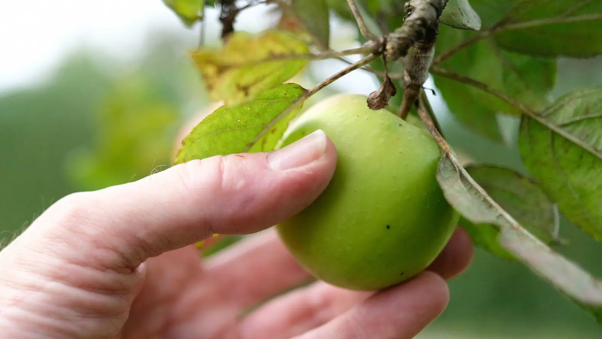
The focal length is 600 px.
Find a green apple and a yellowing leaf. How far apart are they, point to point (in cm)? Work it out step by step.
Green apple: pixel (370, 199), depth ≈ 16.2 cm
Yellowing leaf: pixel (242, 126), depth ≈ 17.2 cm
Difference in the image plane ≈ 4.0 cm
Depth difference = 17.2 − 16.2 = 1.0 cm
Total distance = √(difference in the image plane² + depth difference²) = √(4.0² + 1.0²) = 4.1 cm
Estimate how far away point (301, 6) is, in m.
0.21
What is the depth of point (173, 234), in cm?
17.4
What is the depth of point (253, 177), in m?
0.17
